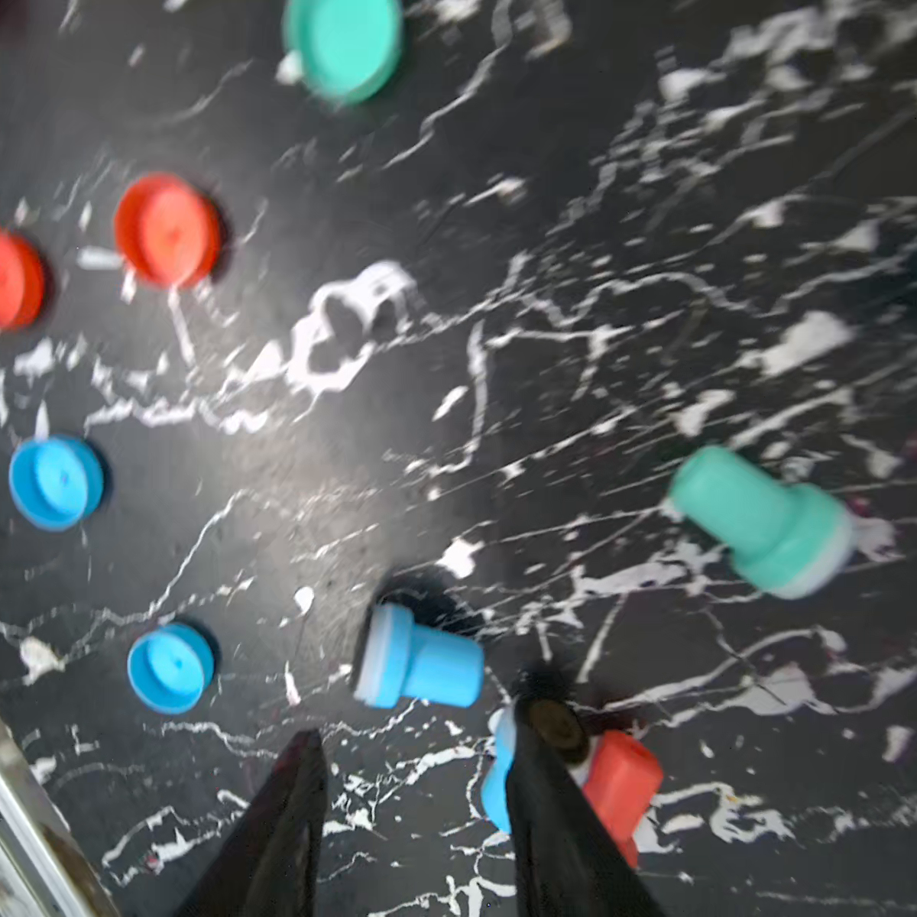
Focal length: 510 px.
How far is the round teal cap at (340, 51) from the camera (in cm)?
12.6
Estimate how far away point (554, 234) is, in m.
0.131
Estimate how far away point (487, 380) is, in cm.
14.1
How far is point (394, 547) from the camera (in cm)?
15.4
